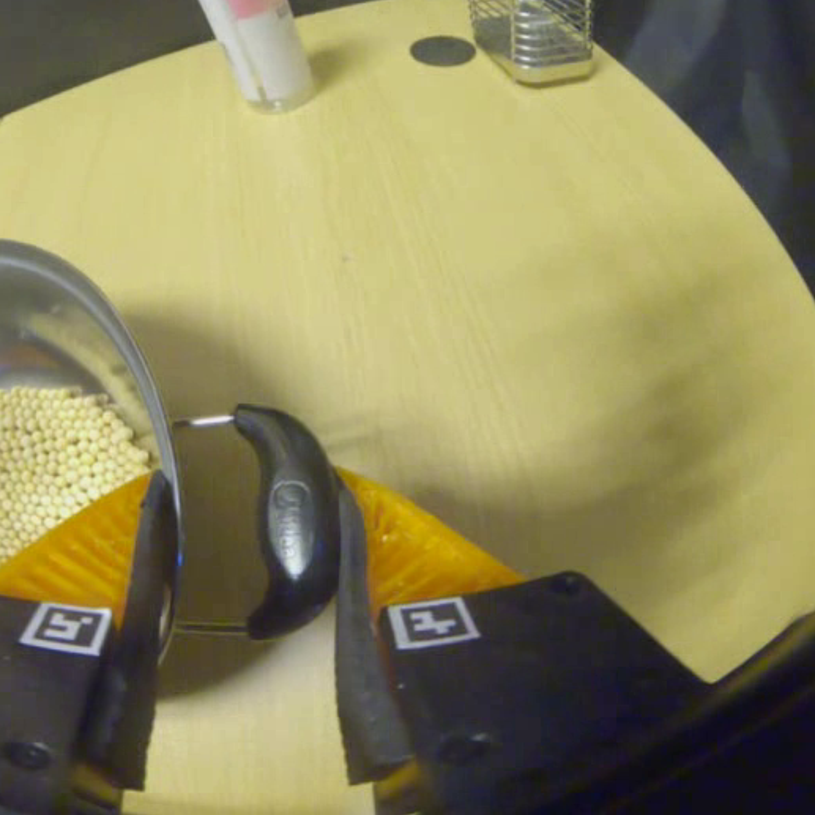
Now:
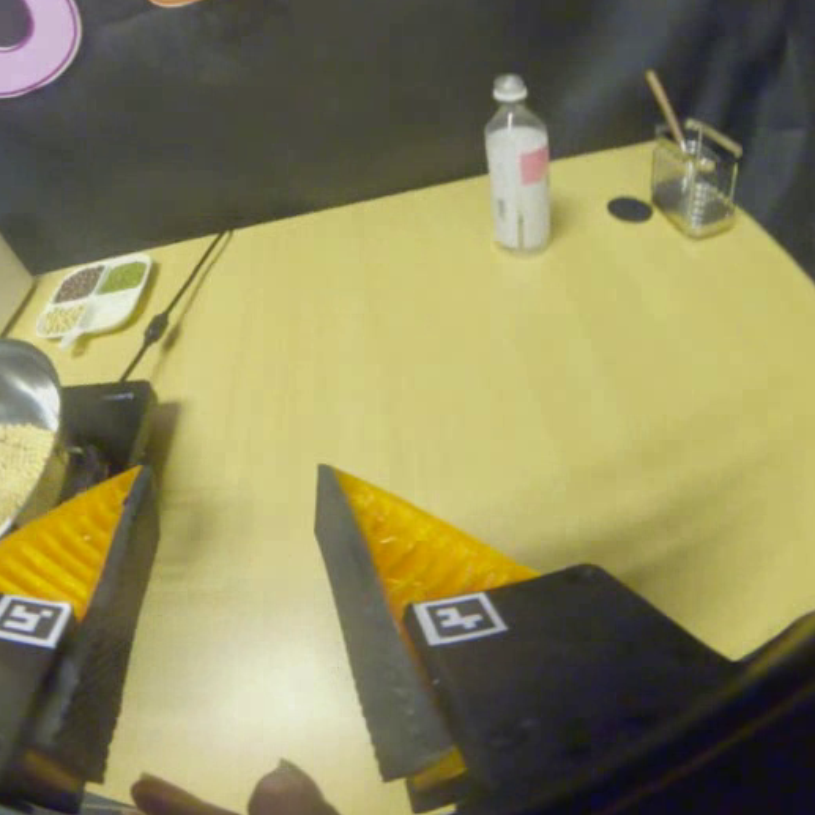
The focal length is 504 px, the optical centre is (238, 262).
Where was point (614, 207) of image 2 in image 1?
[419, 49]
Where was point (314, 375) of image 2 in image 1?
hidden
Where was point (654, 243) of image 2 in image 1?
[476, 92]
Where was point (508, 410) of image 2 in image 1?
[175, 321]
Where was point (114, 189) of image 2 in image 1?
out of view
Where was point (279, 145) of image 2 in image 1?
[21, 24]
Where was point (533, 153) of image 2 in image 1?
out of view
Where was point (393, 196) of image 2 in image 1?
[159, 62]
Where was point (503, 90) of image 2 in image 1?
out of view
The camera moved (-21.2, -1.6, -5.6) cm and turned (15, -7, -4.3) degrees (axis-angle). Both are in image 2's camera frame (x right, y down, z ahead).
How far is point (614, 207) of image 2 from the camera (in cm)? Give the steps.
In image 1: (419, 49)
Lens distortion: too large to triangulate
Depth ≈ 45.3 cm
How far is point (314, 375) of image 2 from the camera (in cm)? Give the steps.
In image 1: hidden, so can't triangulate
Depth ≈ 44.0 cm
